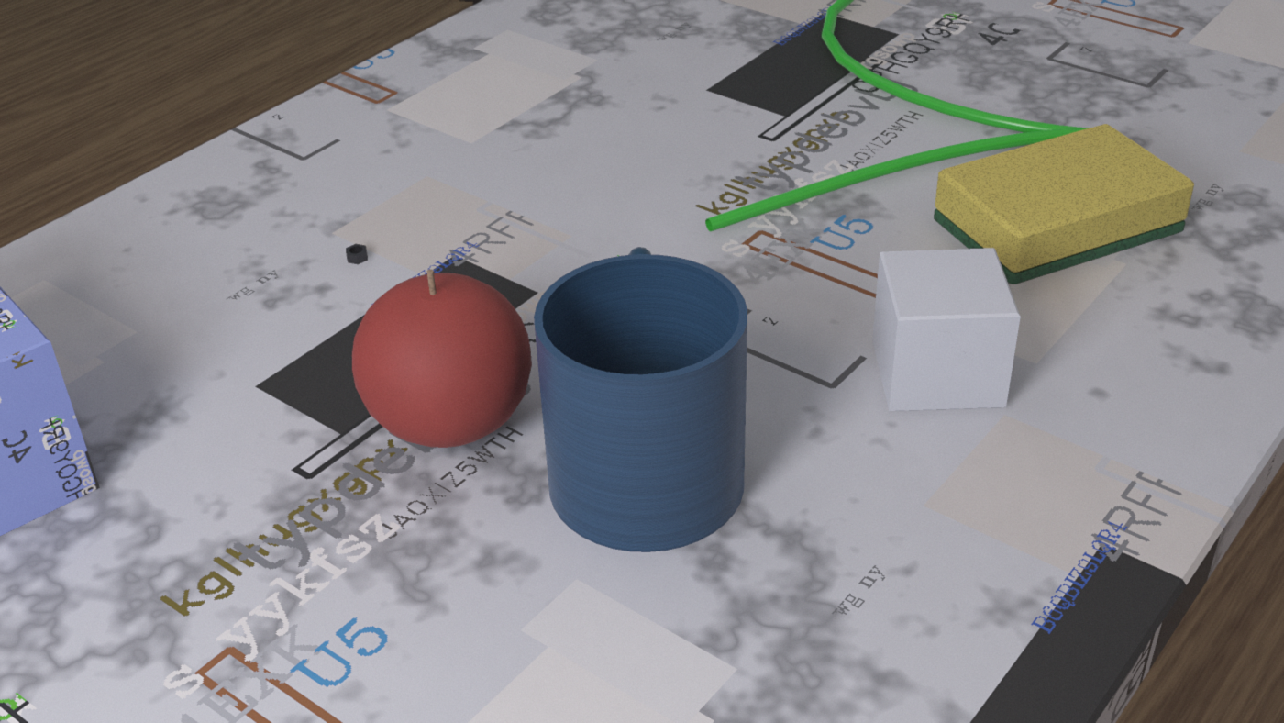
> Compute the depth of the mug at (643, 428) in camera coordinates.
[A] 33.3 inches
[B] 89.9 inches
[C] 20.2 inches
[D] 54.7 inches
C
> Tell me the distance from the camera to the cube at (944, 329).
[A] 42.1 inches
[B] 6.9 inches
[C] 12.6 inches
[D] 23.0 inches
D
> Estimate the distance between the camera and the sponge at (1062, 201).
[A] 13.5 inches
[B] 26.9 inches
B
> Checking: how far is the surface at (311, 712) from my camera right now?
[A] 19.5 inches
[B] 89.6 inches
[C] 41.8 inches
[D] 9.1 inches
A
> What distance is the surface at (1049, 122) from the camera at?
[A] 49.3 inches
[B] 31.4 inches
B
> Please determine whether the surface at (742, 418) is closer to the camera than the surface at (72, 205).
[A] Yes
[B] No
A
